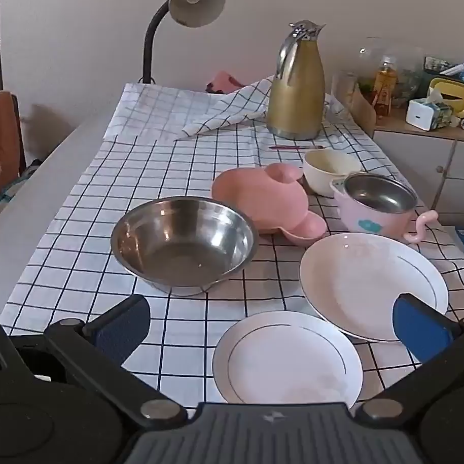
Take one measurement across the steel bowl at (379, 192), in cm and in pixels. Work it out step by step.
Actual size ≈ 12.5 cm
Edge pixels: (346, 178), (414, 208)
Size in pixels = √((414 - 346)² + (208 - 178)²) = 74 px
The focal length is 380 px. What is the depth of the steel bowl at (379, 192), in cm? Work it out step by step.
Depth = focal length × actual size / size in pixels = 380 × 12.5 / 74 = 64.2 cm
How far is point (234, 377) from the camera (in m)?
0.365
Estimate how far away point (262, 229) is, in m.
0.564
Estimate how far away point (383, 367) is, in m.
0.394
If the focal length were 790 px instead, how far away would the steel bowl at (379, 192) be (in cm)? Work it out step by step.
Depth = focal length × actual size / size in pixels = 790 × 12.5 / 74 = 133.4 cm
